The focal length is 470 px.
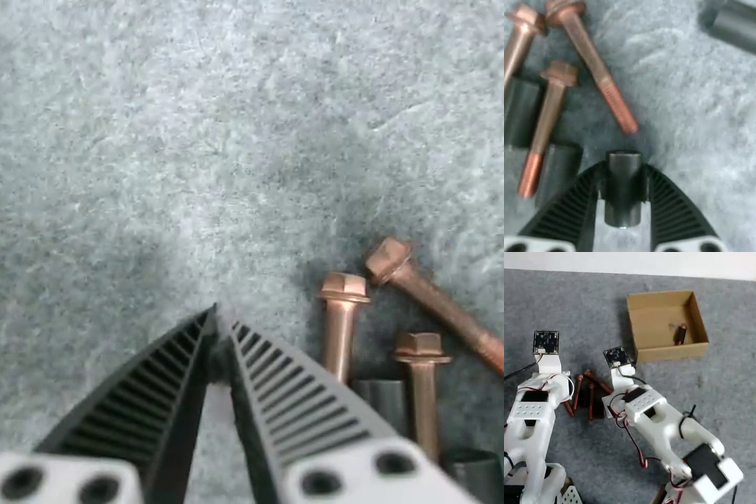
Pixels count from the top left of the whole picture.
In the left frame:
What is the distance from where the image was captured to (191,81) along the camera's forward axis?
18.5 cm

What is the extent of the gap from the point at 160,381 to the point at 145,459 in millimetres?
22

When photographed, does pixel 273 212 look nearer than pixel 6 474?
No

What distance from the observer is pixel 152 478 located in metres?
0.07

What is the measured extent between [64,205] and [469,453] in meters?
0.16

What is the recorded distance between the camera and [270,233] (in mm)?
172

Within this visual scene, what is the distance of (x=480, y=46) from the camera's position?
189 millimetres

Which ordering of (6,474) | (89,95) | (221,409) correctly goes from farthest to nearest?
(89,95) → (221,409) → (6,474)

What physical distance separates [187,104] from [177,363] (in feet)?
0.36

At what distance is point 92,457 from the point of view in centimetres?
7.9

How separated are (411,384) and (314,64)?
12.4 cm

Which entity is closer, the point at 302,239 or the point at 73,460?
the point at 73,460

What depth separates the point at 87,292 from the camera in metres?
0.17

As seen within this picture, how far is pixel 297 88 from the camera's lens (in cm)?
18.5

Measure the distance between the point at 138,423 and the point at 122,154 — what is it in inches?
4.57

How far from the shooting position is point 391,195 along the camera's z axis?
0.17 meters

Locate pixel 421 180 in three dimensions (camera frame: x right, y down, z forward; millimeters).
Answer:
(63, -27, 177)

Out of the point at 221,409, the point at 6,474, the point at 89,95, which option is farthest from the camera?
the point at 89,95

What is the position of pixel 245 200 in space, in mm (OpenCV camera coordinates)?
(-3, -19, 175)

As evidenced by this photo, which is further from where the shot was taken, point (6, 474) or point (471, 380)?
point (471, 380)

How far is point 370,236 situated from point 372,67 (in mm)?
68

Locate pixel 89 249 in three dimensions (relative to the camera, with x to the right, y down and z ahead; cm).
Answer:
(-5.8, -0.1, 16.9)

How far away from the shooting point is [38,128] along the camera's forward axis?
0.594 feet
